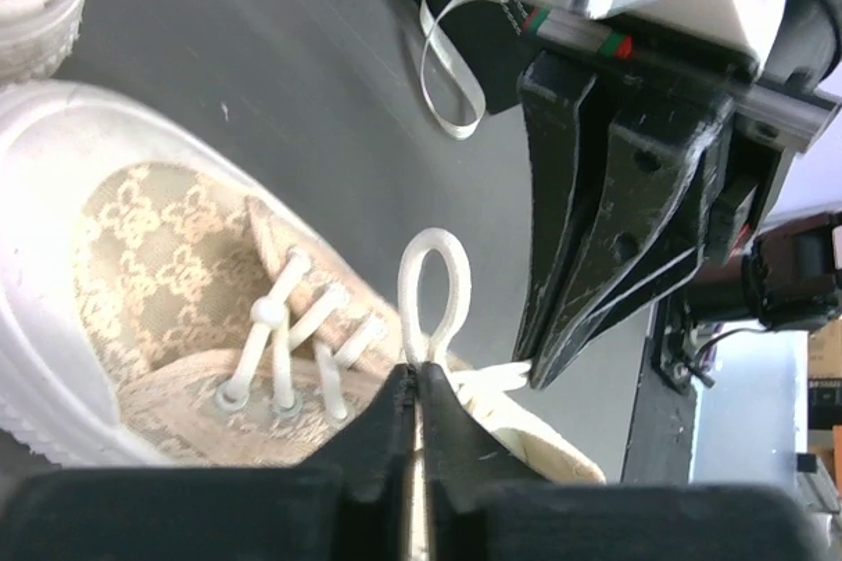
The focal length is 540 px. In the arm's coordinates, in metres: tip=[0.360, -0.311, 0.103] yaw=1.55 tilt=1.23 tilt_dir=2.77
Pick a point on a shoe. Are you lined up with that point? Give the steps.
Shoe: pixel (20, 15)
Going straight down, the gripper lands at: (265, 393)
Error right in the image ≈ -0.098 m
Error up in the image ≈ 0.083 m
Image right, in the arm's axes = (cos(yaw), sin(yaw)) = (cos(1.55), sin(1.55)) = (0.021, 1.000)
Image up, in the arm's axes = (-sin(yaw), cos(yaw)) = (-1.000, 0.021)
Move = error right × image right + error up × image up = -0.098 × (0.021, 1.000) + 0.083 × (-1.000, 0.021) = (-0.085, -0.096) m
Goal = tip + move = (0.360, -0.311) + (-0.085, -0.096) = (0.275, -0.407) m
Distance to move = √((-0.085)² + (-0.096)²) = 0.128 m
Lined up (within 0.02 m)? 0.128 ≥ 0.02, so no
